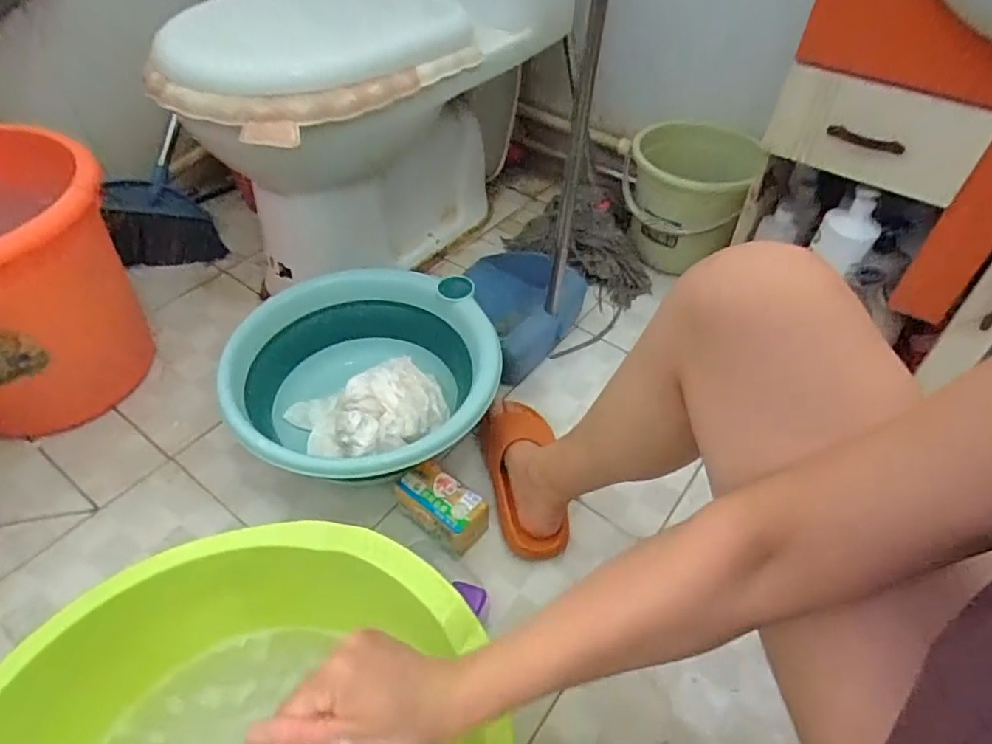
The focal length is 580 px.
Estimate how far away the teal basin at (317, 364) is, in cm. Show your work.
Edges: (216, 371), (502, 371)
True size ≈ 40.5 cm
Apparent size = 502 - 216 = 286 px
Depth = focal length · true size / apparent size = 580 · 40.5 / 286 = 82.1 cm
